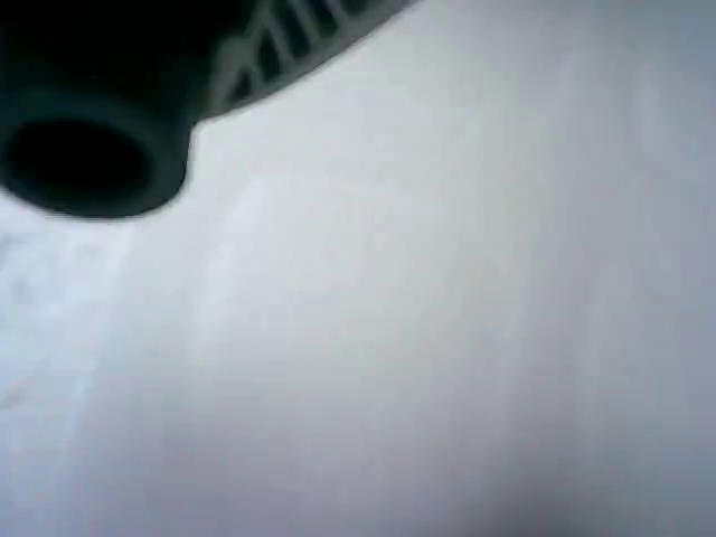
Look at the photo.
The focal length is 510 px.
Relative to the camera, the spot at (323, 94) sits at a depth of nineteen centimetres.
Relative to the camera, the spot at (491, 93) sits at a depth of nineteen centimetres.
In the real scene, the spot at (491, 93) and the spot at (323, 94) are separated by six centimetres, point to point.
